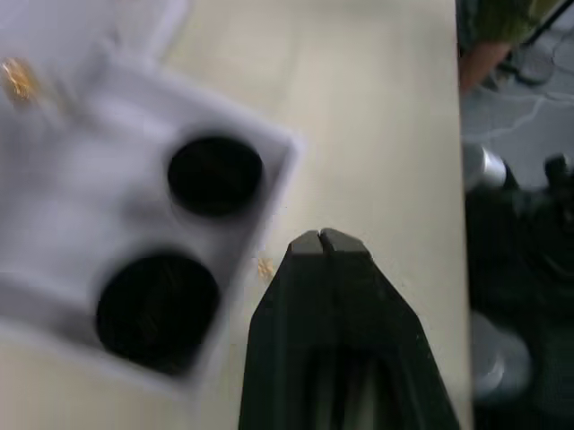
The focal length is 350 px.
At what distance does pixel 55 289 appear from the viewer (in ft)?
0.566

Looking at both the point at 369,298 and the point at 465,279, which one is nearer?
the point at 369,298

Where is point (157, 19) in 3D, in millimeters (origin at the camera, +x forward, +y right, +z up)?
(234, -86, 129)

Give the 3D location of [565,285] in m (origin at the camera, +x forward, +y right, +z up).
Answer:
(0.292, 0.234, -0.062)

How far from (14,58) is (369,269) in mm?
128

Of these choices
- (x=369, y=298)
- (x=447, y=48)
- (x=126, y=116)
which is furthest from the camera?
(x=447, y=48)

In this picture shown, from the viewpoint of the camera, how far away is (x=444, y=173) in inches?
11.00

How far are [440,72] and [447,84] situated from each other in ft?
0.053

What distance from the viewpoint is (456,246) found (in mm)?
249

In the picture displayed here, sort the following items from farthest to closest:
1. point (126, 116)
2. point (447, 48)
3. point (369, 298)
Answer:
point (447, 48) > point (126, 116) > point (369, 298)

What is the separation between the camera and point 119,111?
0.222 meters

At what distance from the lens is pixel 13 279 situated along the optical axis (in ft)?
0.535

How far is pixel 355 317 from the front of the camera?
61 millimetres

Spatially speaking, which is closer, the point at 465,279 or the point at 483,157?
the point at 465,279

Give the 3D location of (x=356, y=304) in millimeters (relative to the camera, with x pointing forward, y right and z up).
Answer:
(63, 13, -16)

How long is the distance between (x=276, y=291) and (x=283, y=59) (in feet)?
0.881

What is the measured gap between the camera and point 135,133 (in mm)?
230

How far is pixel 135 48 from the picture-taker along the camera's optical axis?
0.213m

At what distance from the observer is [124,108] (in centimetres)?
22.4

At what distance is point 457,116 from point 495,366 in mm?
207

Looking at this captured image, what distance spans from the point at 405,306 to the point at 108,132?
21.0 centimetres

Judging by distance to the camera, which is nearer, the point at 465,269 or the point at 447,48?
the point at 465,269
